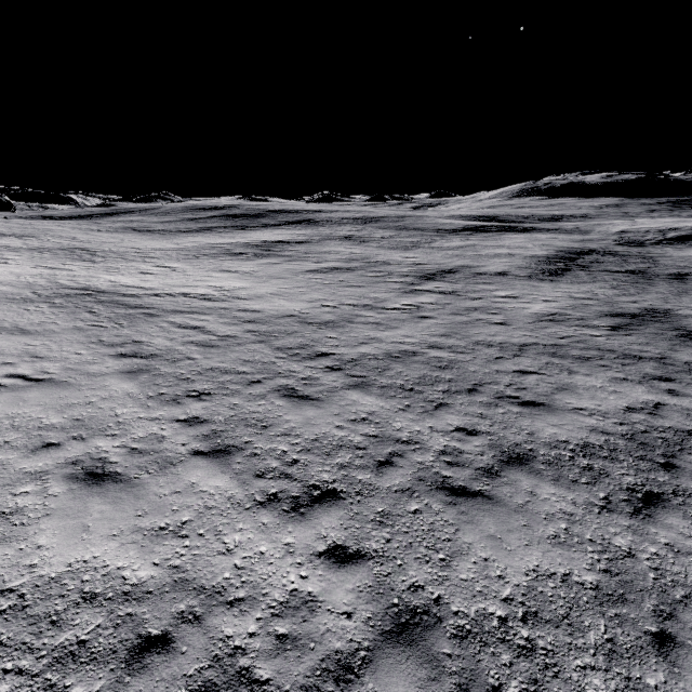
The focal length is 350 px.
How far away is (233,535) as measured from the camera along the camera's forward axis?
4.89 meters

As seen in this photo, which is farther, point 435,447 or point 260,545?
point 435,447

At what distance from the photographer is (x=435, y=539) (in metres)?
5.18

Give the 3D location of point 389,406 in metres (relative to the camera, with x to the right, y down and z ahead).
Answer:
(1.08, 1.48, 8.53)

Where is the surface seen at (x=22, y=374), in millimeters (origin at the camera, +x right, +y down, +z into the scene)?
(-7495, 663, 8008)

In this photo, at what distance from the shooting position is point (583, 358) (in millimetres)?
11742

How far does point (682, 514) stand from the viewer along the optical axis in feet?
19.5

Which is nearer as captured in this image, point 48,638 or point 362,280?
point 48,638

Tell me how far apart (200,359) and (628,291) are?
2368cm

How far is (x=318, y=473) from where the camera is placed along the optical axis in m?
6.21

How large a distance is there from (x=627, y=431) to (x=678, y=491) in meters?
1.78

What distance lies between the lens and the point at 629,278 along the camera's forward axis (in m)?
23.3

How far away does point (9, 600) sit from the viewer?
376 centimetres

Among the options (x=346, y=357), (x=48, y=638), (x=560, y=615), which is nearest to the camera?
(x=48, y=638)

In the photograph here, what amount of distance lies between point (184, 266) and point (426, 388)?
22.3 metres

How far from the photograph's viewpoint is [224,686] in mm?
3396

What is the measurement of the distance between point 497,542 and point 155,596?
15.3 ft

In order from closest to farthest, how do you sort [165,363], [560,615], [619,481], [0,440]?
1. [560,615]
2. [0,440]
3. [619,481]
4. [165,363]

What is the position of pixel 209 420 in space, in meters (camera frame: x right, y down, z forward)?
(-2.89, 1.56, 7.31)

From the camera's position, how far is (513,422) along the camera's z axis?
26.8 ft

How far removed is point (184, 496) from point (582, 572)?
5924 mm

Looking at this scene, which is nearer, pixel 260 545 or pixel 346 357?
pixel 260 545

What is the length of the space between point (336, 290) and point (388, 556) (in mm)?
16135
